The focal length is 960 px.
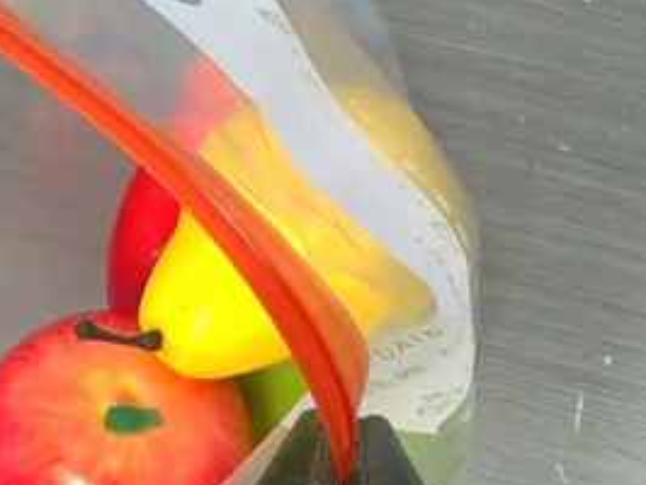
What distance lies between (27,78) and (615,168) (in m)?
0.260

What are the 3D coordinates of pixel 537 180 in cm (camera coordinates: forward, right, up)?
(40.3, 9.1, 2.6)

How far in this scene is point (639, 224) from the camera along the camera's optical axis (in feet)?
1.299

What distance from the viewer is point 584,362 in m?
0.394

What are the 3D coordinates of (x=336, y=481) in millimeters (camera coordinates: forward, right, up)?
(112, 2, -29)

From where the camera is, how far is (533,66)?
0.408 meters

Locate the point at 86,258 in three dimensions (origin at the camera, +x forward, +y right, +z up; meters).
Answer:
(0.426, -0.104, -0.007)

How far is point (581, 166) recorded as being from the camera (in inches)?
15.79

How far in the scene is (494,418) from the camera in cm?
39.6

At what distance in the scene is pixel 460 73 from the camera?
41.2 centimetres

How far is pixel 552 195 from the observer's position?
402 millimetres

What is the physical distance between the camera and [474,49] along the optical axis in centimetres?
41.2

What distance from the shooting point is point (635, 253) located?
1.296 ft
